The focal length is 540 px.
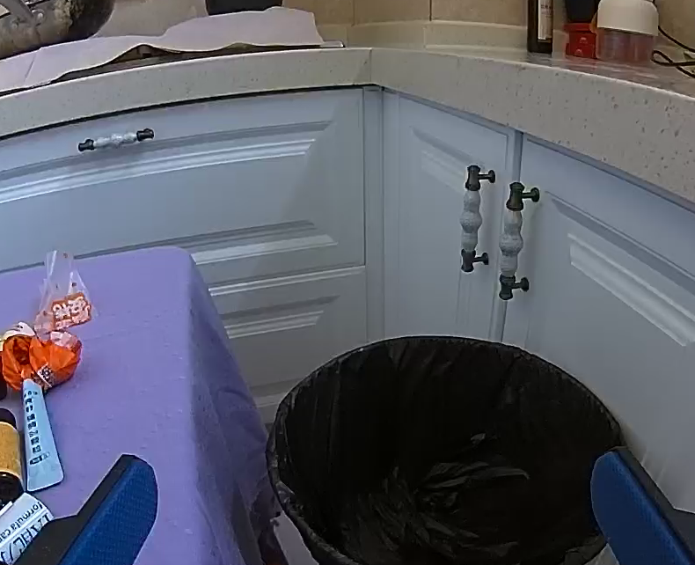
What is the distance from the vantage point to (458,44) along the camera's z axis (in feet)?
2.855

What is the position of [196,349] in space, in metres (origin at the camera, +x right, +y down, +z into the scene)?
(-0.108, 0.047, 0.372)

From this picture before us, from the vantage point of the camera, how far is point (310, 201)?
87.3 centimetres

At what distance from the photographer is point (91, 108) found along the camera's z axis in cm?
70.0

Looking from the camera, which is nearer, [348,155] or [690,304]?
[690,304]

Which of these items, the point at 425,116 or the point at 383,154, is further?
the point at 383,154

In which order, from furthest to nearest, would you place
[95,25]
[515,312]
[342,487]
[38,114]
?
1. [95,25]
2. [38,114]
3. [515,312]
4. [342,487]

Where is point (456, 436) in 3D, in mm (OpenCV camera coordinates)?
(105, 149, 503)

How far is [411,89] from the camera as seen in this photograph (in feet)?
2.151

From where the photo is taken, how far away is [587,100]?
1.097ft

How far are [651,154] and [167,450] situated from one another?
32.8cm

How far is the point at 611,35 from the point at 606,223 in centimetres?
57.4

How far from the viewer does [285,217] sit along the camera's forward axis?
2.867 ft

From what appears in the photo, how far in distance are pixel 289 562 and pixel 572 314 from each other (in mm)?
403

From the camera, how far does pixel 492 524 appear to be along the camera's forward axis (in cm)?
47.5

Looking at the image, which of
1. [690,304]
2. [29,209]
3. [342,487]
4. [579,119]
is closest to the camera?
[690,304]

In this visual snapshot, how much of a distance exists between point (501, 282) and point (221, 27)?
65.2cm

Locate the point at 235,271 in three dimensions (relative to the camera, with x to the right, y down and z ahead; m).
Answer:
(-0.187, -0.019, 0.890)

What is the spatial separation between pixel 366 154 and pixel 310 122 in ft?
0.355

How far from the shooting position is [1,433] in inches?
9.73

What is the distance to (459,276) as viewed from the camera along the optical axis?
2.134 ft

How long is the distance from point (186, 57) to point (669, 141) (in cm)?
70.2

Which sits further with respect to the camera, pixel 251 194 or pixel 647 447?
pixel 251 194
